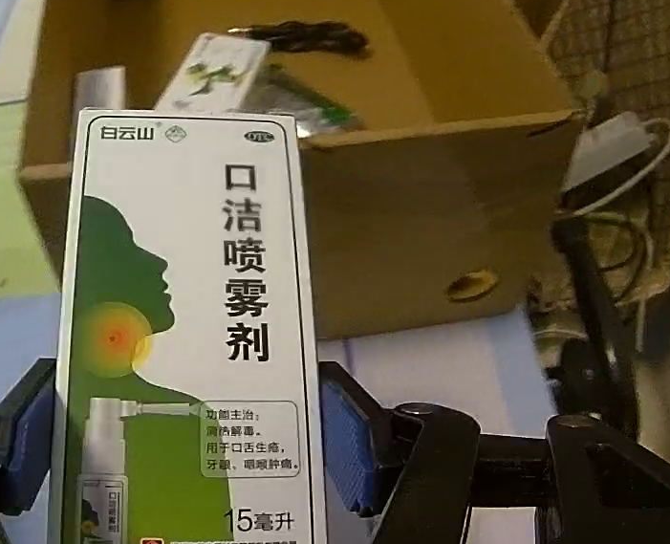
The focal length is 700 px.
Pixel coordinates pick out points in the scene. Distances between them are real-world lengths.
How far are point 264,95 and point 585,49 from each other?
2.204 ft

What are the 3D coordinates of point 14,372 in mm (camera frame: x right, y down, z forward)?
(-156, 52, 329)

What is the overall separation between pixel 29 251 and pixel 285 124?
266 millimetres

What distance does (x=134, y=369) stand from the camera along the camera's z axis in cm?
13.1

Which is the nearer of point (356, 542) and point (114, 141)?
point (114, 141)

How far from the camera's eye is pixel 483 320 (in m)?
0.358

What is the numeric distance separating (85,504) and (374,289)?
0.214m

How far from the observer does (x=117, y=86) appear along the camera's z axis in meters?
0.348

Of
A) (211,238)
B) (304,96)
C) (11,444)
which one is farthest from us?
(304,96)

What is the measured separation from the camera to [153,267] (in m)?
0.141

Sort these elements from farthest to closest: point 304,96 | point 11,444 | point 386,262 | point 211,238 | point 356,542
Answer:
point 304,96 → point 386,262 → point 356,542 → point 211,238 → point 11,444

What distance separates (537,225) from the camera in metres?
0.306

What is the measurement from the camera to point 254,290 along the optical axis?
0.145 m

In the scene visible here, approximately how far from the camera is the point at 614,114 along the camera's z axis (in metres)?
0.867

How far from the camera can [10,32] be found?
1.653 ft

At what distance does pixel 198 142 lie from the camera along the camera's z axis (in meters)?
0.157

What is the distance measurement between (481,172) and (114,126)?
160 mm

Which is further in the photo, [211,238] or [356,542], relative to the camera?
[356,542]

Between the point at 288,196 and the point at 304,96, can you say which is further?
the point at 304,96

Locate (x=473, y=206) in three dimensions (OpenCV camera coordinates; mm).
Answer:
(57, -26, 288)

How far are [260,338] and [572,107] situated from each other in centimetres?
18.0

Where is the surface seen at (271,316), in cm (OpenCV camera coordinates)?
(-1.2, 0.9, 14.3)

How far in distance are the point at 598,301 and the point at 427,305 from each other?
12.8cm
